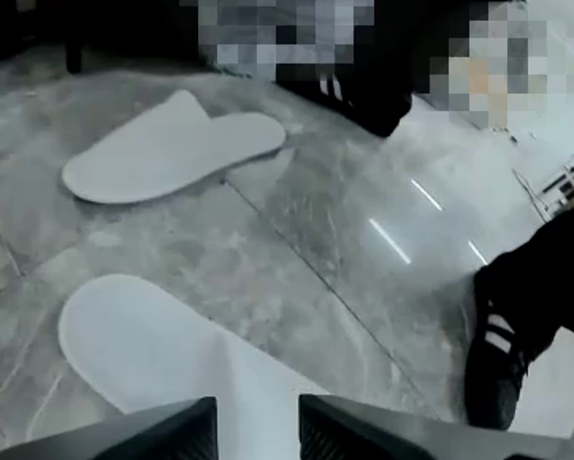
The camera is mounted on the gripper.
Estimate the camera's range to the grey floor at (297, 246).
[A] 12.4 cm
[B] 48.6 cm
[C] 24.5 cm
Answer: [C]
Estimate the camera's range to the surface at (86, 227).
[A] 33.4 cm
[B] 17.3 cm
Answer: [B]
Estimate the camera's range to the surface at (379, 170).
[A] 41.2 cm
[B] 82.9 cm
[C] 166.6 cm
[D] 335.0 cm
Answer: [A]
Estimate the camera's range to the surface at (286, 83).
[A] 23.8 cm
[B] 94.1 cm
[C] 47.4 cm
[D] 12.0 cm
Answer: [C]
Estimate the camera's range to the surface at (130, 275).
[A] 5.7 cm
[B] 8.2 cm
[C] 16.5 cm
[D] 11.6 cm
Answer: [C]
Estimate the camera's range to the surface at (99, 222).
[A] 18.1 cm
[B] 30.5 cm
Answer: [A]
